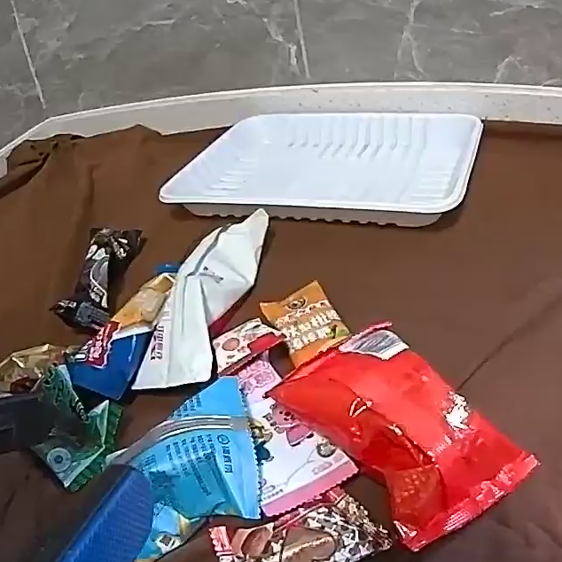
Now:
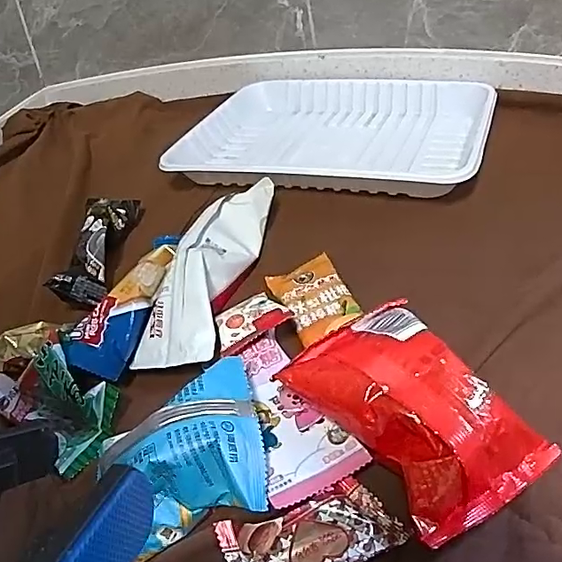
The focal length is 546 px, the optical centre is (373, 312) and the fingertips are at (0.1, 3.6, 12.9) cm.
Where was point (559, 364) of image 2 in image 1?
[540, 381]
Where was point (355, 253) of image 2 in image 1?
[346, 280]
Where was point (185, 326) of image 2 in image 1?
[184, 349]
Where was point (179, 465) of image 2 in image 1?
[178, 476]
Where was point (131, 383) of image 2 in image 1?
[133, 402]
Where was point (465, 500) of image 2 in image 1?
[445, 506]
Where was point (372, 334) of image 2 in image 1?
[358, 354]
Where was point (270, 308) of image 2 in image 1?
[264, 331]
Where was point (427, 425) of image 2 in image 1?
[409, 436]
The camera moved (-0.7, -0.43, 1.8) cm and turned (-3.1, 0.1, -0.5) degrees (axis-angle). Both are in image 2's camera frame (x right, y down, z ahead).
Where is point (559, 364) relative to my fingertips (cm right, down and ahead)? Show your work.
Match in image 1: (540, 381)
Lens distortion: too large to triangulate
Depth ≈ 28.2 cm
Right of the camera ≈ 10.0 cm
Down from the camera ≈ 2.8 cm
From the fingertips = (right, down, depth) - fingertips = (10.0, 2.8, 28.2) - (0.1, 3.6, 12.9) = (9.9, -0.8, 15.3) cm
Would closing now pinch that exact spot? no
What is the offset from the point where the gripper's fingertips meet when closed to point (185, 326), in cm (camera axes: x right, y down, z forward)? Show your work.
Match in image 1: (184, 349)
Lens distortion: small
With the camera's turn undone = (184, 349) rotated by (3.1, -0.1, 0.5) degrees = (183, 318)
Disparity in y = 318 - 326 = -8 px, too small to triangulate
Depth ≈ 29.8 cm
Right of the camera ≈ -10.7 cm
Down from the camera ≈ 0.8 cm
From the fingertips = (right, down, depth) - fingertips = (-10.7, 0.8, 29.8) - (0.1, 3.6, 12.9) = (-10.8, -2.8, 16.9) cm
Would closing now pinch that exact spot? no
